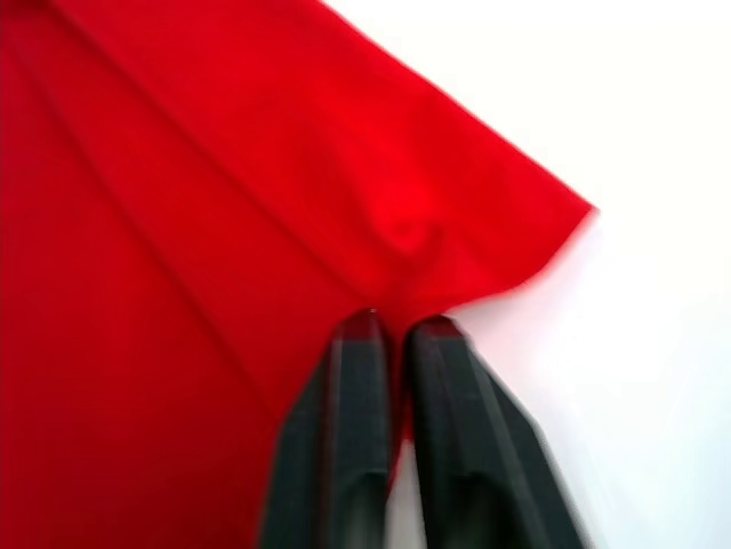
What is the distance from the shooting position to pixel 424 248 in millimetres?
106

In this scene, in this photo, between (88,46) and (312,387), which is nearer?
(312,387)

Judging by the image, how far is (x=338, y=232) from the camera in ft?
0.365

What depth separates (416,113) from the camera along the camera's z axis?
133 millimetres

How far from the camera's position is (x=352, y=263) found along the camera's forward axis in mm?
108

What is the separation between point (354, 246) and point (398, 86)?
60 millimetres

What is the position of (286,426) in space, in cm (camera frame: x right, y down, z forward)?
(-1.2, 2.3, 6.5)

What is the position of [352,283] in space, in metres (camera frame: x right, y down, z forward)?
(-0.003, 0.003, 0.107)

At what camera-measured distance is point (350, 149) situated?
0.407 feet

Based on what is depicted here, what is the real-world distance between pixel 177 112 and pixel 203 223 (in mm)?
51

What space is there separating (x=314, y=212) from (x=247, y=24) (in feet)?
0.289

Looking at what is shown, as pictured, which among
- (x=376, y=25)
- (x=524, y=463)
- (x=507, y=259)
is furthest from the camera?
(x=376, y=25)

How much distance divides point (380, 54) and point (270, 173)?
0.059 metres

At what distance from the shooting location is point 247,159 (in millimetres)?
130

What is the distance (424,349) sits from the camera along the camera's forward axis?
73 millimetres

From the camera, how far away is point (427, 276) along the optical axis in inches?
4.02

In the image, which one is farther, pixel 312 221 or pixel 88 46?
pixel 88 46

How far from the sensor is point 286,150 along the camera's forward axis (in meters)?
0.128

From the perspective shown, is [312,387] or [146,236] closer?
[312,387]

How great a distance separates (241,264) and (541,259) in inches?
2.92

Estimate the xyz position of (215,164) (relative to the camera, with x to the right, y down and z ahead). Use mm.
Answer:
(-46, -32, 135)

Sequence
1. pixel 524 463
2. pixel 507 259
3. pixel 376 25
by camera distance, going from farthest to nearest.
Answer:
pixel 376 25, pixel 507 259, pixel 524 463

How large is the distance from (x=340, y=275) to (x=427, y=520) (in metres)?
0.058
